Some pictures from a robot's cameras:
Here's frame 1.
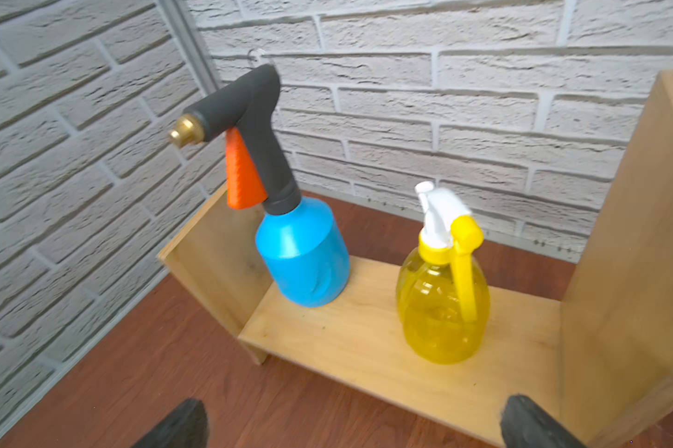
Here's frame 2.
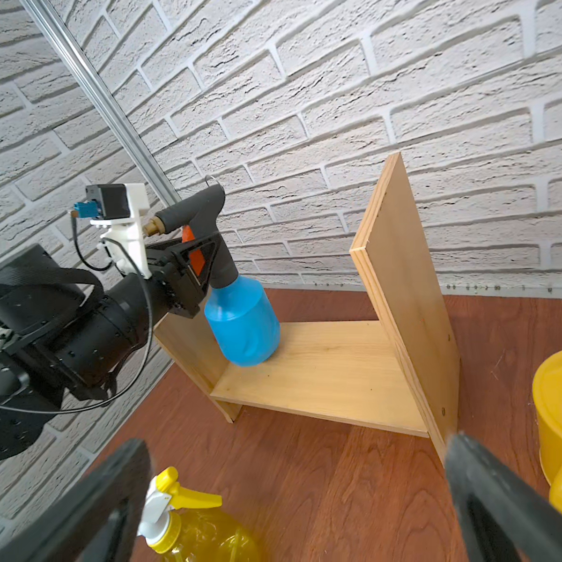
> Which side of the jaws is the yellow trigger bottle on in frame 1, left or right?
Right
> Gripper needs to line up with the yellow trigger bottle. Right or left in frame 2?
Left
